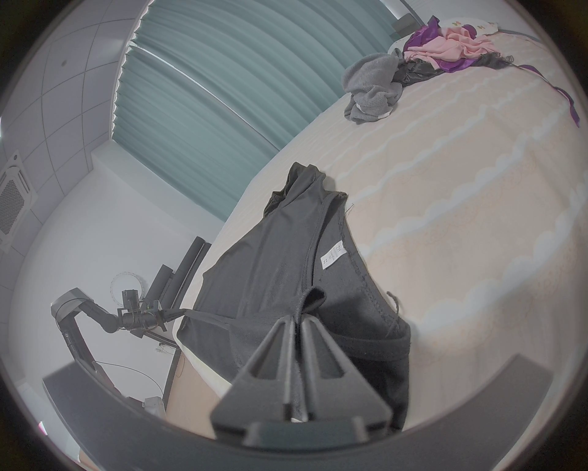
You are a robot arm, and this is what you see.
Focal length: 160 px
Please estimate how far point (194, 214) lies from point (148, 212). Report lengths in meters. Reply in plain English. The distance of point (194, 214) from point (148, 212) is about 0.712 m.
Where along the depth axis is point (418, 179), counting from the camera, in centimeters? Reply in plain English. The range from the camera to point (418, 179) is 13.1 cm.
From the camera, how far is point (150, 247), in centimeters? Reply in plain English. The z-distance from the camera to point (150, 247) is 174.5 cm.
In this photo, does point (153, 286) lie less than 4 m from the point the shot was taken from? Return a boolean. true
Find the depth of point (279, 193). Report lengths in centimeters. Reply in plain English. In camera coordinates, point (279, 193) has a depth of 36.9 cm.
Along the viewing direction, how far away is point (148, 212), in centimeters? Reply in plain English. Seen from the camera, point (148, 212) lies at a depth of 177.5 cm.
